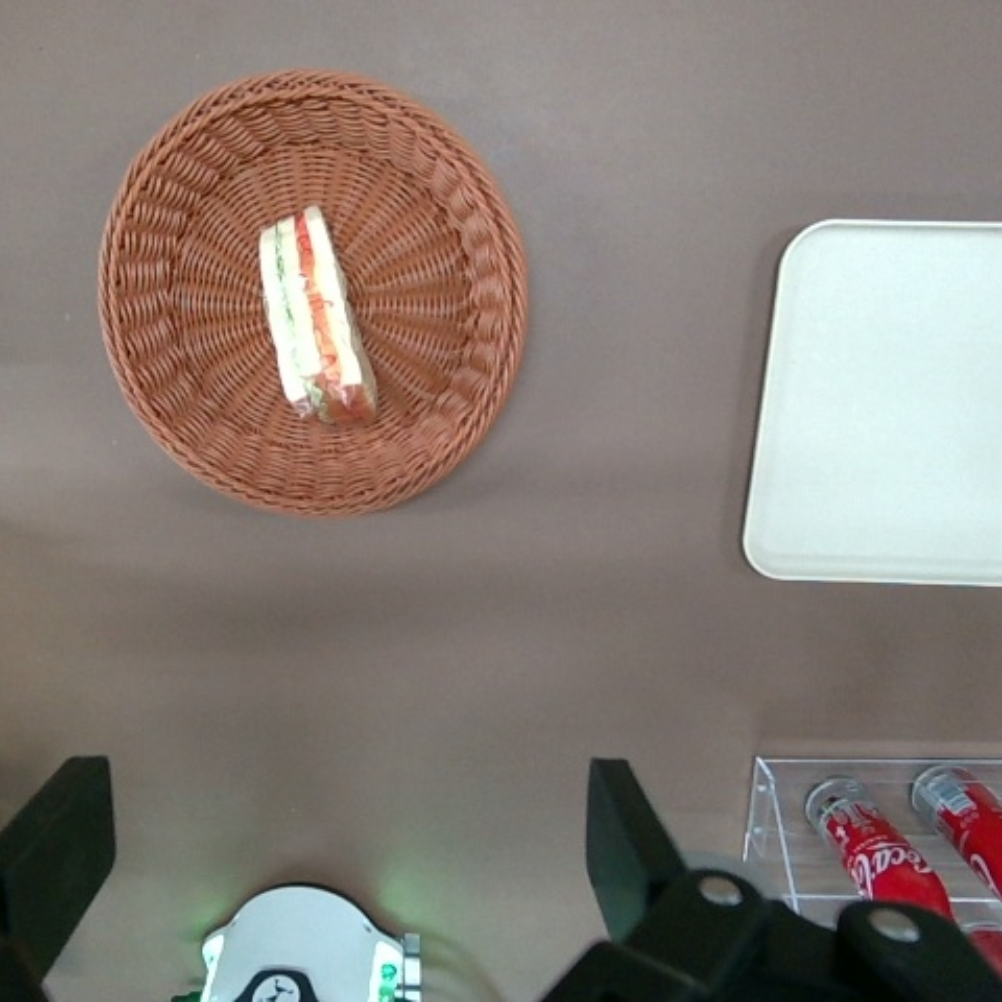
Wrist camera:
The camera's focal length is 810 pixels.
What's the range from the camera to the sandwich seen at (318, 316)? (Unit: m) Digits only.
0.506
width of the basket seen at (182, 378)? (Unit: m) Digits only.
0.291
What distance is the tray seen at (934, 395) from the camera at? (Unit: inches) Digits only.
23.2
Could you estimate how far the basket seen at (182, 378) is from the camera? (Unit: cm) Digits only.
60.2
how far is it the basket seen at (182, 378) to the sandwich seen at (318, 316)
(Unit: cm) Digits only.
15.0
